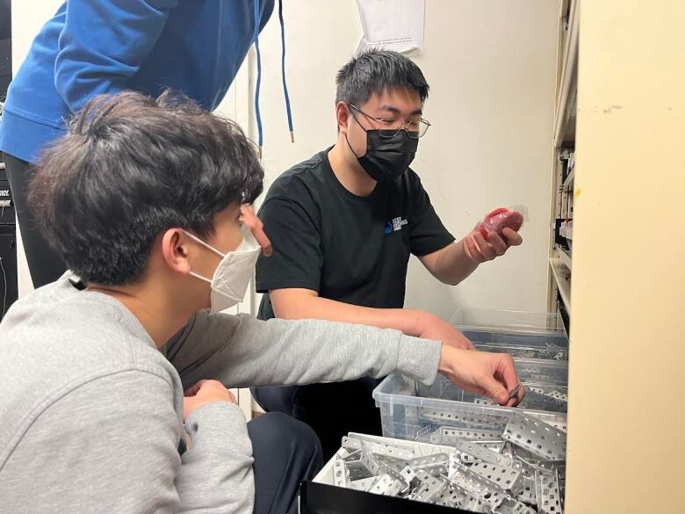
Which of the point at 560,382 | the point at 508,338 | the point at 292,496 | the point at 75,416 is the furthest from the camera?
the point at 508,338

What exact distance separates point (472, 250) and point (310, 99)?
3.27ft

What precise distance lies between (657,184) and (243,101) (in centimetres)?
178

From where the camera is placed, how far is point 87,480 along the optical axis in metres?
0.47

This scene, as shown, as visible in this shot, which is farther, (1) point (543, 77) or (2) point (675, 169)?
(1) point (543, 77)

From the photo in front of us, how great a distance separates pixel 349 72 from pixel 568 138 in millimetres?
720

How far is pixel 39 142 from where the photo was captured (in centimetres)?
96

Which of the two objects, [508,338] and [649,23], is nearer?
[649,23]

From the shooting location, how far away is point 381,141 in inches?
48.1

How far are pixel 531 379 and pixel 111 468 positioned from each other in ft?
2.68

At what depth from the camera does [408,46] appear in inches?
71.6

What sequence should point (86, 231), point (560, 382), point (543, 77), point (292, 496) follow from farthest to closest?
point (543, 77)
point (560, 382)
point (292, 496)
point (86, 231)

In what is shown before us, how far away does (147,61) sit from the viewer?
1001 mm

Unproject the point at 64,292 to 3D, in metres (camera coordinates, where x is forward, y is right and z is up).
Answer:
(0.62, -0.33, -0.04)

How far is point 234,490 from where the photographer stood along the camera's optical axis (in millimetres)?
600

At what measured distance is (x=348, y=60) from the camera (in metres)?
1.93

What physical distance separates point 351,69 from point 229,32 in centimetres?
33

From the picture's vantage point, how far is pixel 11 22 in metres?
2.05

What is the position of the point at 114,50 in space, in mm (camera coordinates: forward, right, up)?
(868, -373, 338)

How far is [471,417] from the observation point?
2.68 ft

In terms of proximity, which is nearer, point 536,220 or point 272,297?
point 272,297

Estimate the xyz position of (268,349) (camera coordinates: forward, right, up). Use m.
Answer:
(0.90, -0.13, -0.16)

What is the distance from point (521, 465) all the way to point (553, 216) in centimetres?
110
